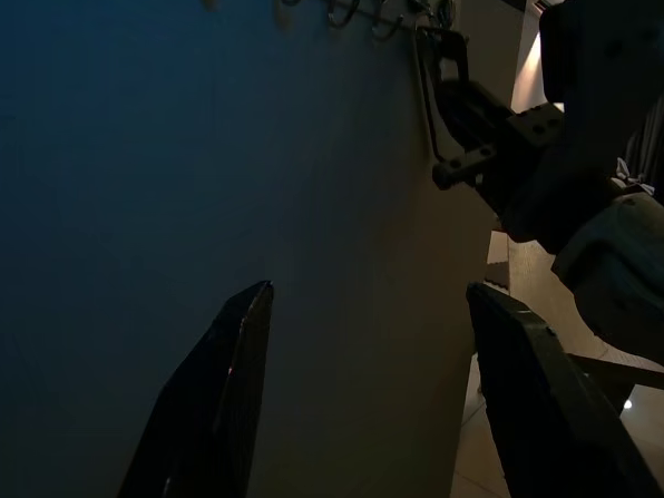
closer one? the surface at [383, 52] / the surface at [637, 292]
Looks like the surface at [637, 292].
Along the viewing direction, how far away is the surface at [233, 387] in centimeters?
That's 7.4 centimetres.
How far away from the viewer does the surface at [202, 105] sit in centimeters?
Estimated at 20.1 centimetres.
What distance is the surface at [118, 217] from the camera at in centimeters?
About 18.3 centimetres from the camera.
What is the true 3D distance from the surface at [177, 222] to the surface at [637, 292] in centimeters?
Somewhere around 20.6 centimetres.
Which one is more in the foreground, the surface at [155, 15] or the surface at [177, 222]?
The surface at [155, 15] sits closer.
